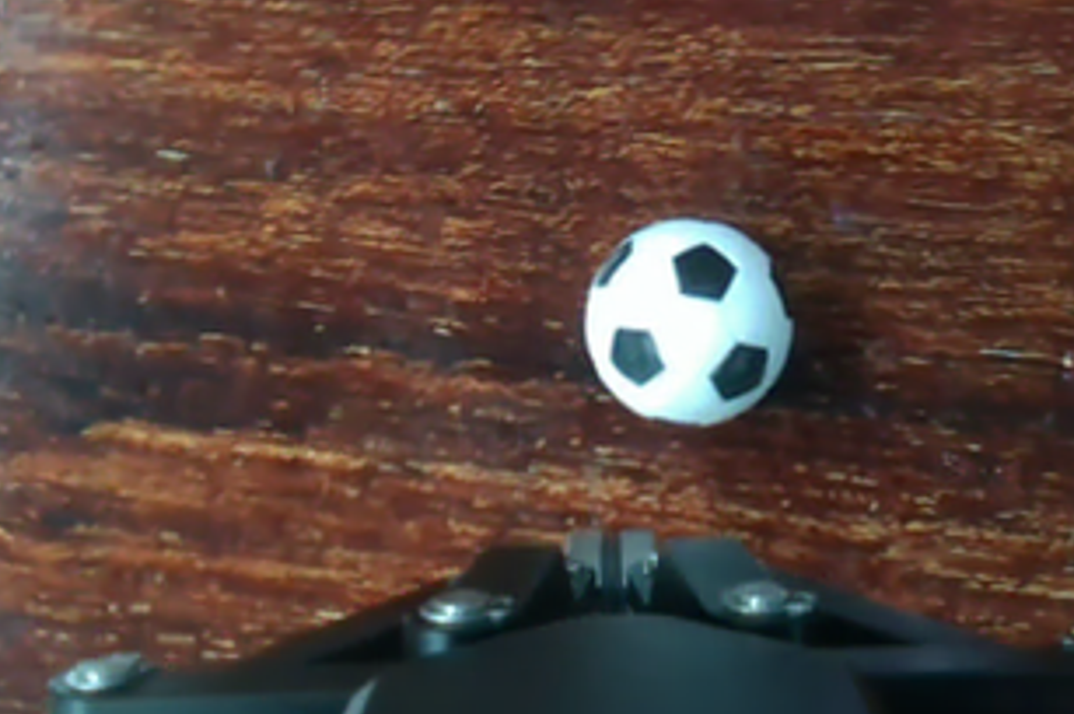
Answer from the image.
Query: Looking at this photo, what's the depth of the soccer ball (millimeters)?
Result: Depth: 259 mm.
Query: Could you tell me the width of the soccer ball (millimeters)?
Result: Probably around 33 mm.
